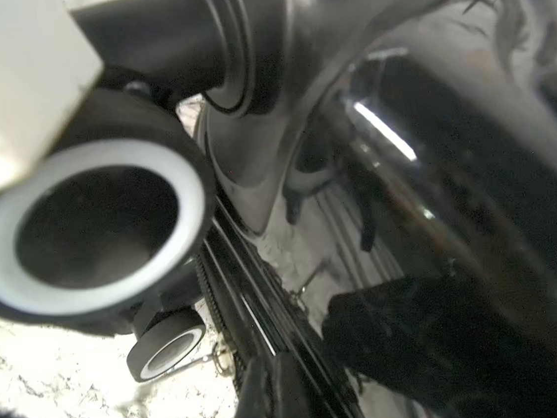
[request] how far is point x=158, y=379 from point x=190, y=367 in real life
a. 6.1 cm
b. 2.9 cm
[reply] b
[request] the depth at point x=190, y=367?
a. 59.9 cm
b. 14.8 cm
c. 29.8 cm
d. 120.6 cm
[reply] c
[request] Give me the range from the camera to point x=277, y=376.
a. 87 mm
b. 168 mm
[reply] a
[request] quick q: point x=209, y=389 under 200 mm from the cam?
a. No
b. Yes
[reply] a
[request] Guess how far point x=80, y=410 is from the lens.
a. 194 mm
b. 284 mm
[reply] b
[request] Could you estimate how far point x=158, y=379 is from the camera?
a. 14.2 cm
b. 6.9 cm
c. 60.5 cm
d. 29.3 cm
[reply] d
